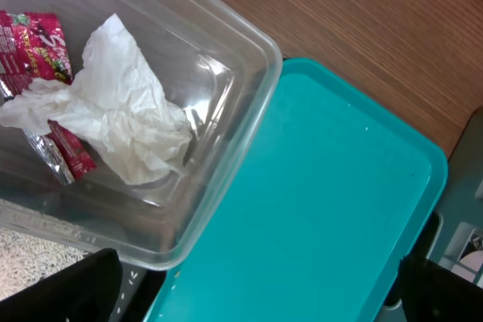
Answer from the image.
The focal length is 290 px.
The gripper's remaining advance to be level with the red wrapper at <21, 39> is 17 cm.
With the gripper as reference, the white tissue at <114, 108> sits to the left.
The image puts the white tissue at <114, 108> at a depth of 24 cm.
The left/right gap between the gripper fingers and the red wrapper at <21, 39> measures 18 cm to the left.
